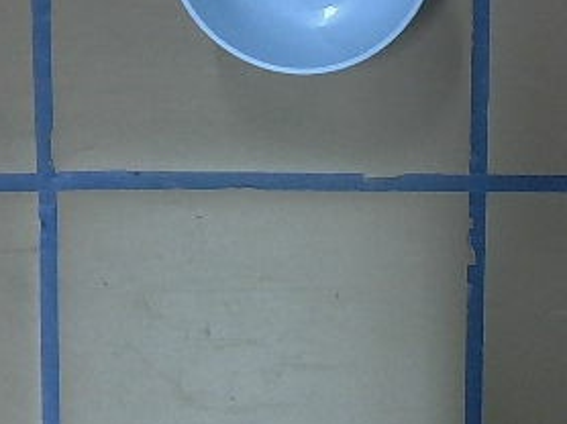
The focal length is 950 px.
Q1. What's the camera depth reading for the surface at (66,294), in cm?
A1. 56

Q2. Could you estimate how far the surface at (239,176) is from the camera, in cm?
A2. 54

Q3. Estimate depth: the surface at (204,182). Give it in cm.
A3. 54

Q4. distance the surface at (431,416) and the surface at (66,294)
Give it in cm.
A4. 22

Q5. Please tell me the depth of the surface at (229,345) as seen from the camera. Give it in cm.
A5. 55

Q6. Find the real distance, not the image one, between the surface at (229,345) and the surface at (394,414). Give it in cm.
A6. 10

